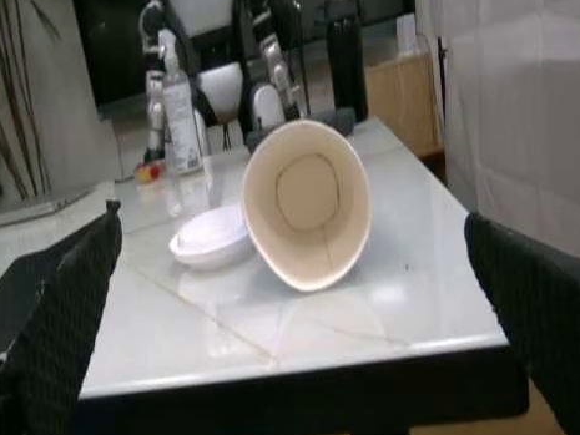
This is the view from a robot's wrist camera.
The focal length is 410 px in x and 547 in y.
Compared with the spot at column 161, row 246, the spot at column 137, row 207 is farther from the lens by 0.20 meters.
Taking the spot at column 263, row 81 as the reference, the spot at column 404, row 120 is farther away by 1.10 meters.
Relative to the camera, the lid seen at column 211, row 237 sits at a depth of 0.36 meters.
The spot at column 85, row 114 has a depth from the camera of 2.70 meters.
The spot at column 14, row 74 appears at a camera distance of 2.54 meters.
